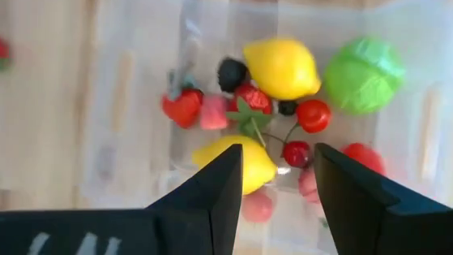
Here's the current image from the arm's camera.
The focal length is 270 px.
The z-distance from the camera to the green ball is 171 millimeters.
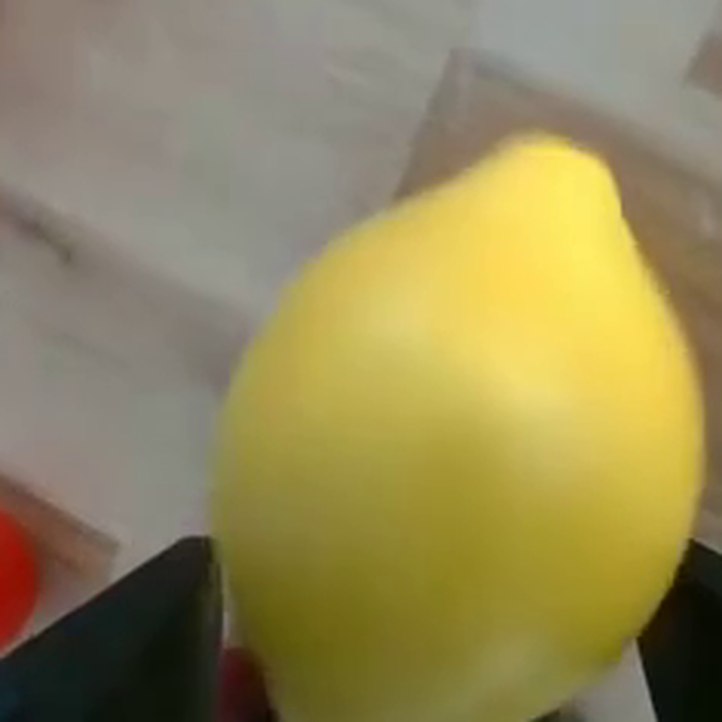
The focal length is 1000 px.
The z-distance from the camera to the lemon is 85 millimeters.
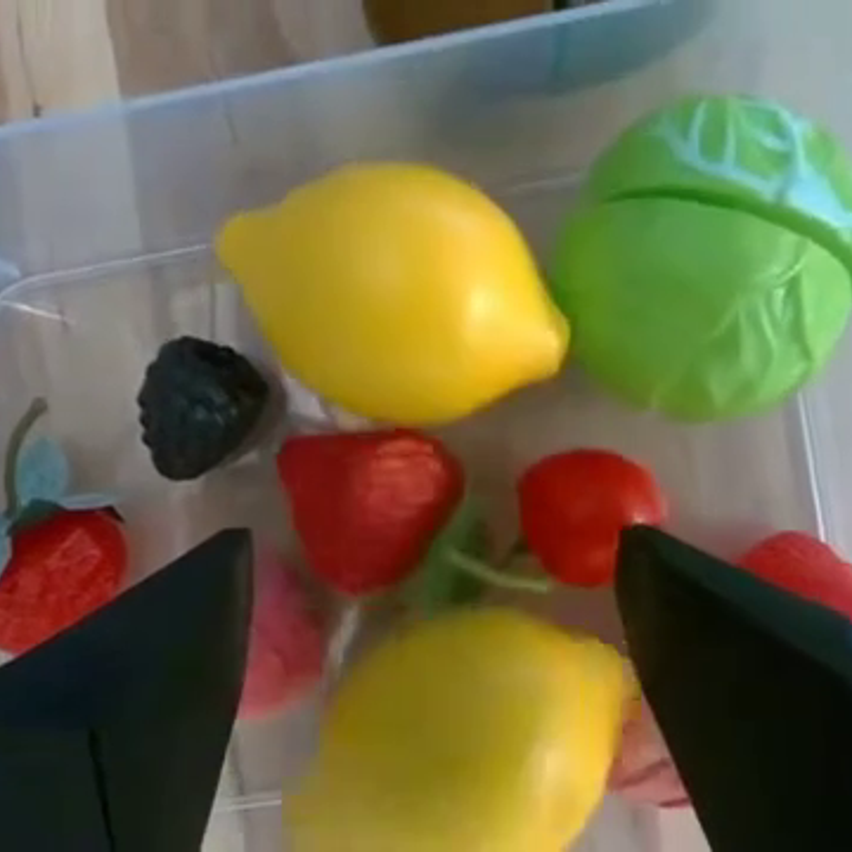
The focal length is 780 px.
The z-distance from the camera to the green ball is 114 millimeters.
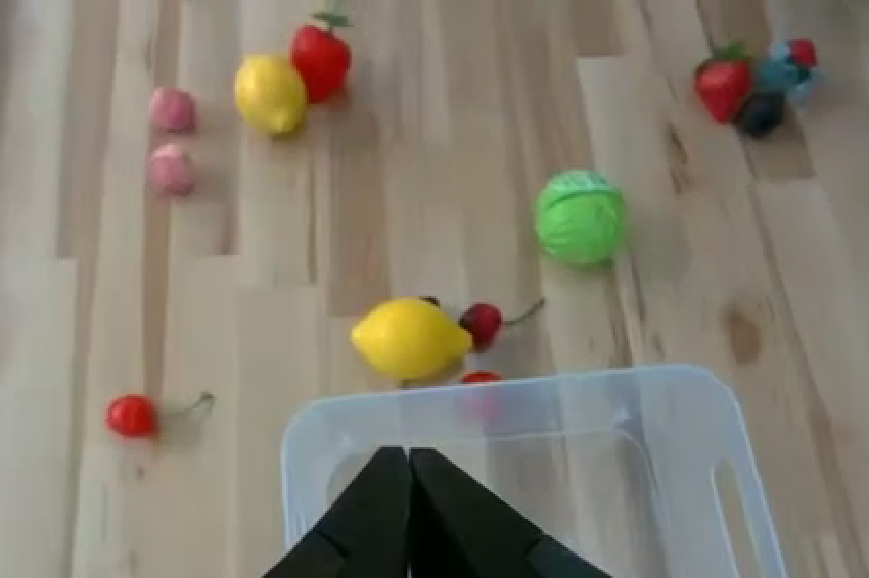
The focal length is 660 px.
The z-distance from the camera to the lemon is 337 millimeters.
